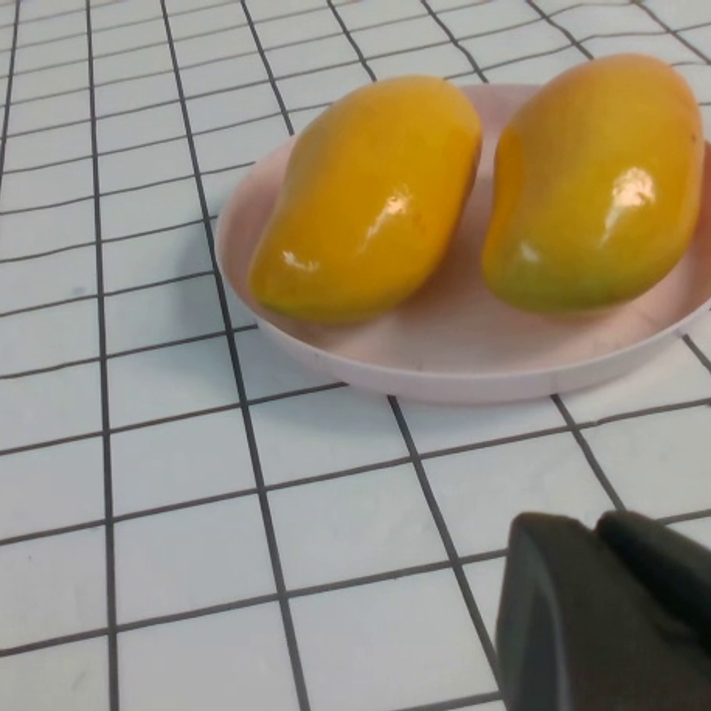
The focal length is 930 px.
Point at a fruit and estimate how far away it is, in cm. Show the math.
Location: (378, 179)
Opposite edges: (287, 169), (454, 230)
Size in the image = √((454 − 287)² + (230 − 169)²) = 178 px
Actual size ≈ 6.1 cm
Distance from the camera = focal length × actual size ÷ size in the image = 930 × 6.1 ÷ 178 = 31.9 cm
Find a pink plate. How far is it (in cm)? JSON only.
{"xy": [454, 345], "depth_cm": 31.6}
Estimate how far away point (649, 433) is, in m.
0.28
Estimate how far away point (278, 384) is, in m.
0.32
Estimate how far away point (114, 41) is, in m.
0.55
